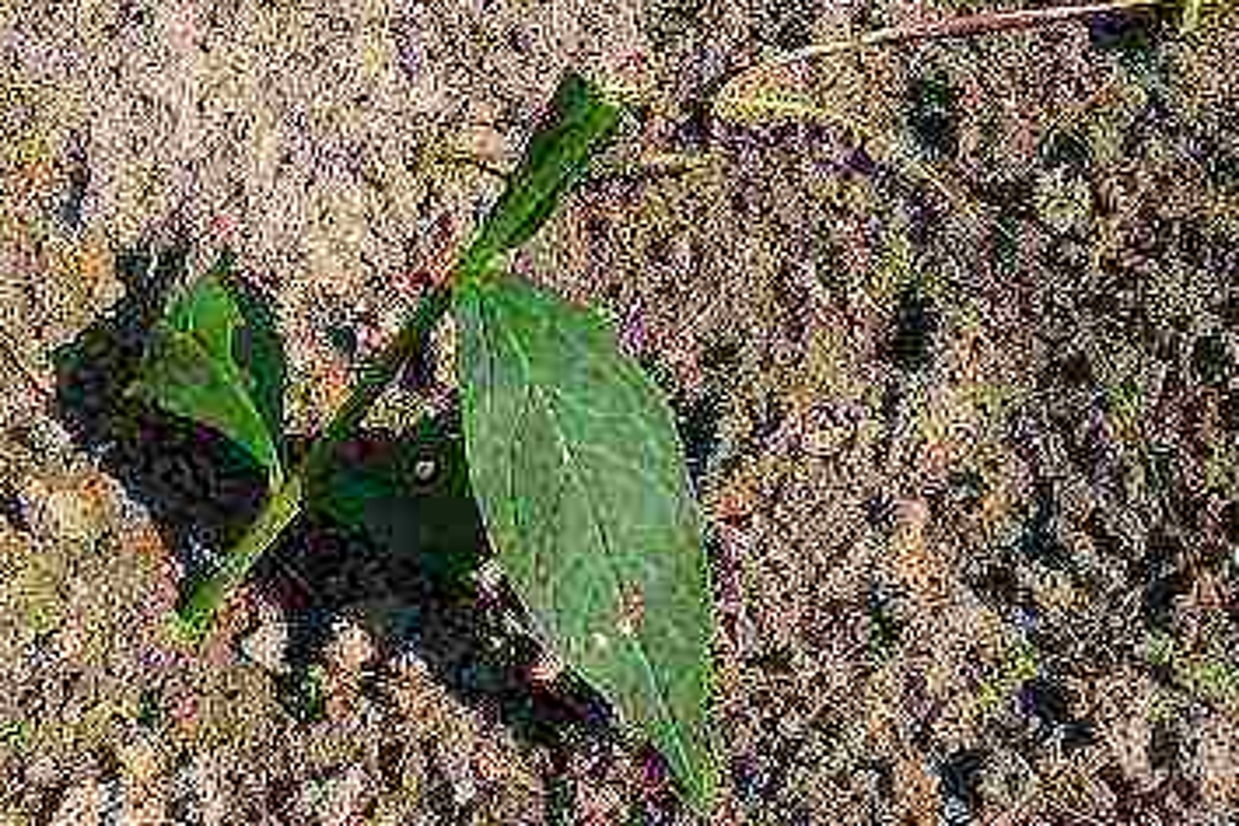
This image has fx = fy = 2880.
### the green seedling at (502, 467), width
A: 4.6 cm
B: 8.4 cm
B

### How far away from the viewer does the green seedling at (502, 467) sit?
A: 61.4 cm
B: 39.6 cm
B

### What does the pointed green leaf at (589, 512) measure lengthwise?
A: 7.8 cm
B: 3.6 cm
A

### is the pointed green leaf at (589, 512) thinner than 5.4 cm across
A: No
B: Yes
B

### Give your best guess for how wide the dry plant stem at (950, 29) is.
0.3 cm

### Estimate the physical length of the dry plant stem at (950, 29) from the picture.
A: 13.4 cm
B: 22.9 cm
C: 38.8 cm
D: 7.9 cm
D

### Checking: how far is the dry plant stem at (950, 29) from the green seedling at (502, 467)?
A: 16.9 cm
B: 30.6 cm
A

